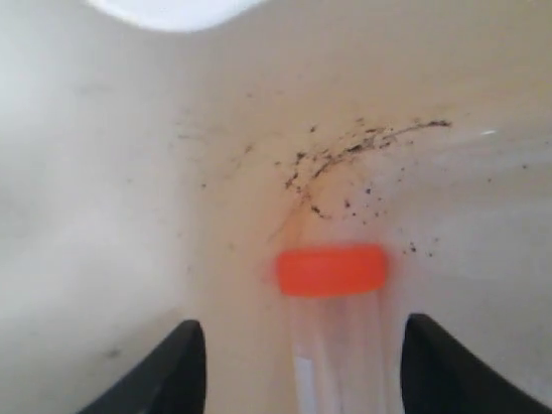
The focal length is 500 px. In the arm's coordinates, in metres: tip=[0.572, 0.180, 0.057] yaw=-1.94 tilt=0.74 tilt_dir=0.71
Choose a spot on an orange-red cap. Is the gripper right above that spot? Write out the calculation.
Orange-red cap: pixel (333, 272)
Going straight down, the gripper lands at: (392, 317)
Gap right in the picture ≈ -0.012 m
Gap up in the picture ≈ 0.015 m
Picture right, in the arm's axes = (cos(yaw), sin(yaw)) = (cos(-1.94), sin(-1.94)) = (-0.361, -0.933)
Picture up, in the arm's axes = (-sin(yaw), cos(yaw)) = (0.933, -0.361)
Move = gap right · picture right + gap up · picture up = -0.012 · (-0.361, -0.933) + 0.015 · (0.933, -0.361) = (0.018, 0.006) m
New position = tip + move = (0.572, 0.180) + (0.018, 0.006) = (0.590, 0.186) m
Length of the move = √(0.018² + 0.006²) = 0.019 m
Lined up (within 0.02 m)? 0.019 < 0.02, so yes
